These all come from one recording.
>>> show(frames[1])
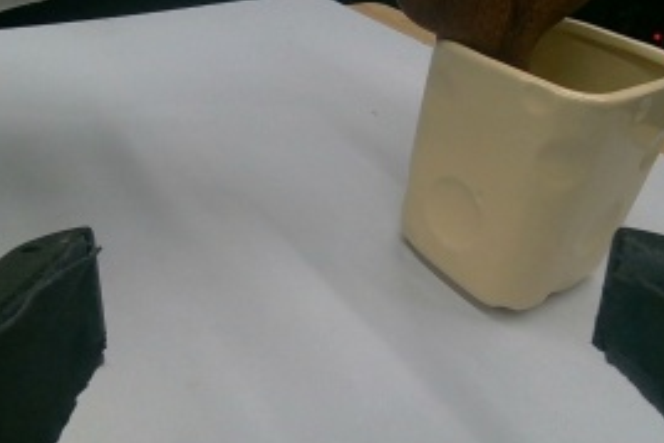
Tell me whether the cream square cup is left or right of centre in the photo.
right
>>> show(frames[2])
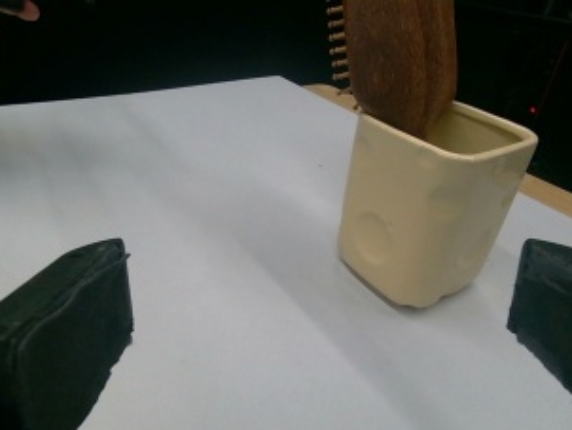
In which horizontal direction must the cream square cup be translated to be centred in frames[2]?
left
